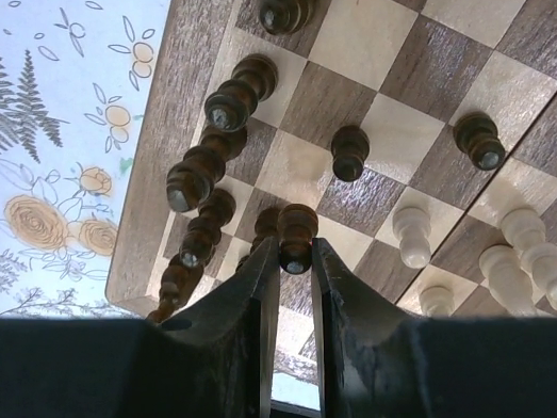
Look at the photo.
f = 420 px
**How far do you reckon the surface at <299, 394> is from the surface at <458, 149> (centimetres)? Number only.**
21.8

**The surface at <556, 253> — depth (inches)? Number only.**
5.9

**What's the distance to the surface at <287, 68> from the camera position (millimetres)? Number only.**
159

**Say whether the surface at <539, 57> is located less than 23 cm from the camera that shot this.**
yes

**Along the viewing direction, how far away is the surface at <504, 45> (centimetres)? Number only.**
14.0

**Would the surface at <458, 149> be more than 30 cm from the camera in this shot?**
no

